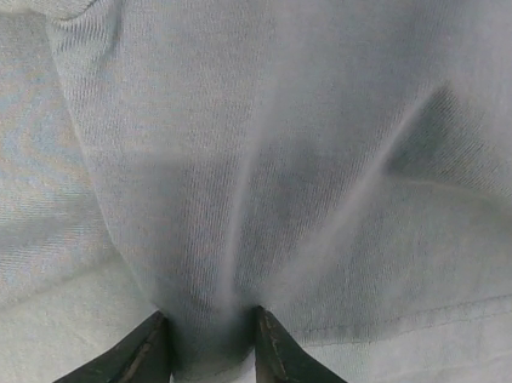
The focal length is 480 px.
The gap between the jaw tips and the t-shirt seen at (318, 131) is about 6.5 centimetres.
